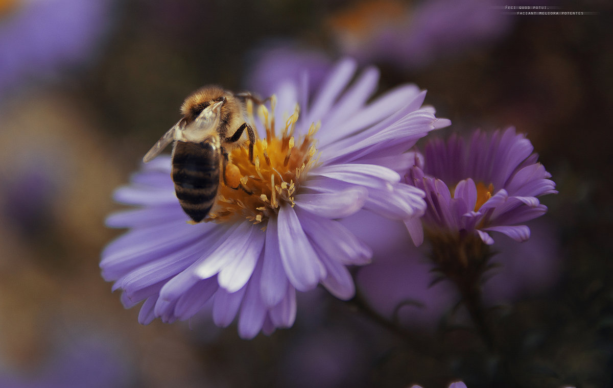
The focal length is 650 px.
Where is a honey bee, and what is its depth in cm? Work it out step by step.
Position in the image: (205, 146)
Edge pixels: (183, 210), (224, 89)
Apparent span = √((224 − 183)² + (210 − 89)²) = 128 px
True span ≈ 1.2 cm
Distance from the camera = focal length × true span ÷ apparent span = 650 × 1.2 ÷ 128 = 6.1 cm
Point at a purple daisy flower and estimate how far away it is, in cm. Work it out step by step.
Position in the image: (275, 207)
Edge pixels: (125, 305), (429, 108)
Apparent span = √((429 − 125)² + (305 − 108)²) = 362 px
True span ≈ 3.2 cm
Distance from the camera = focal length × true span ÷ apparent span = 650 × 3.2 ÷ 362 = 5.7 cm
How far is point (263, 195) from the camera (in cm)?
6.0
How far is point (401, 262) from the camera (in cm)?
7.9
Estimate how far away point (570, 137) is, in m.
0.081
